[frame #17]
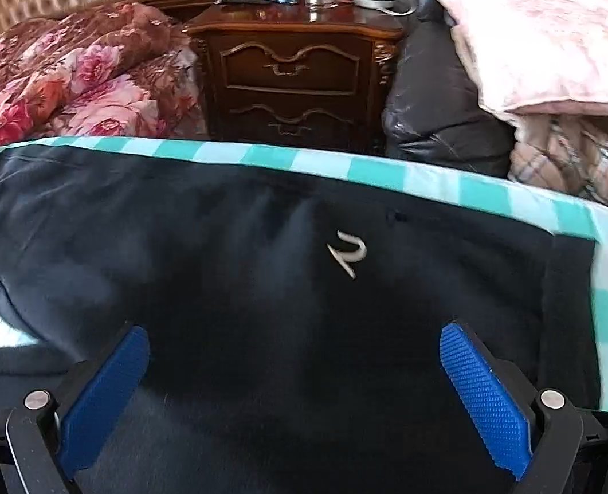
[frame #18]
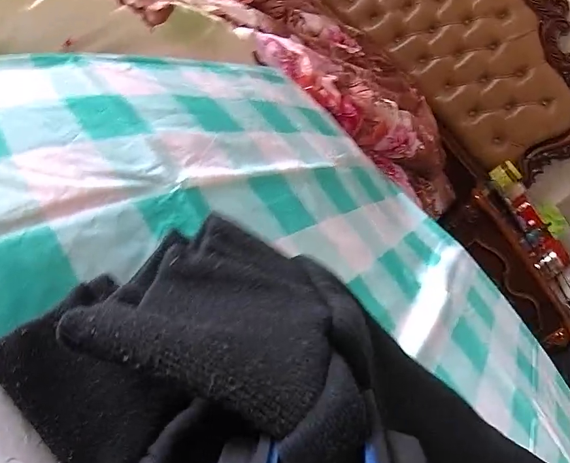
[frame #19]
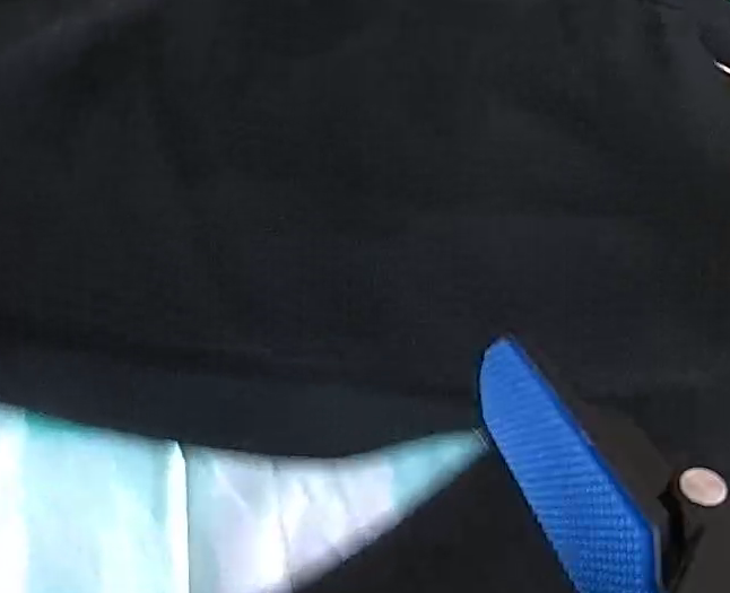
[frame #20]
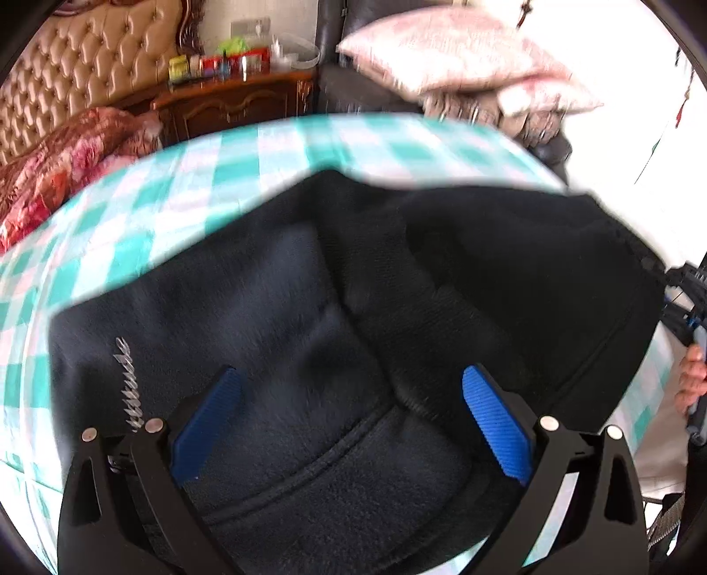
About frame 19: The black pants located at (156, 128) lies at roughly 22.2 cm from the camera.
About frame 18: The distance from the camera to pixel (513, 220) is 116.2 cm.
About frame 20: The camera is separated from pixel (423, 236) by 19.9 cm.
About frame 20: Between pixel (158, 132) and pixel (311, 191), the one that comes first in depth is pixel (311, 191).
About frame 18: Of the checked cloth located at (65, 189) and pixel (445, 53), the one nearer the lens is the checked cloth located at (65, 189).
